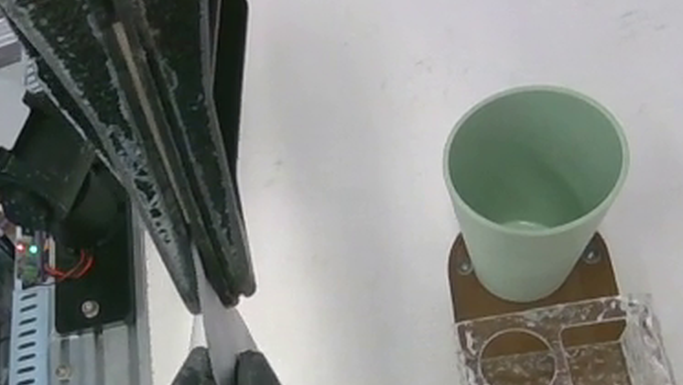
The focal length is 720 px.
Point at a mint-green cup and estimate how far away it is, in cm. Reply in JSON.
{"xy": [537, 160], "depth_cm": 41.7}
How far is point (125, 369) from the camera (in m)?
0.559
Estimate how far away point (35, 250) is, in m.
0.637
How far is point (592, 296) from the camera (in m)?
0.444
